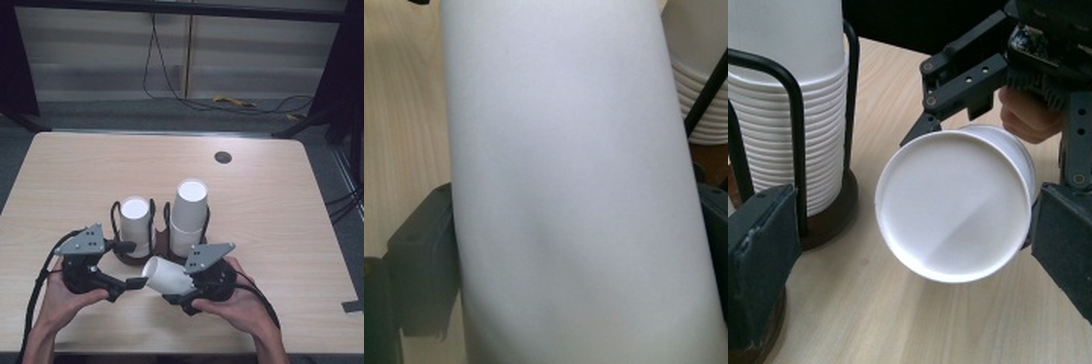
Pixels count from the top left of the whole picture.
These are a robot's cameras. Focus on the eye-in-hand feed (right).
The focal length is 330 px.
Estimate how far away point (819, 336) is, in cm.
18.3
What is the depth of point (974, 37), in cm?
17.8
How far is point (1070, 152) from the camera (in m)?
0.154
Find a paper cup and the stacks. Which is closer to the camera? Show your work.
Paper cup: at (953, 206), depth ≈ 11.7 cm
Stacks: at (766, 120), depth ≈ 17.2 cm
Comparison: 11.7 < 17.2
Closer: paper cup
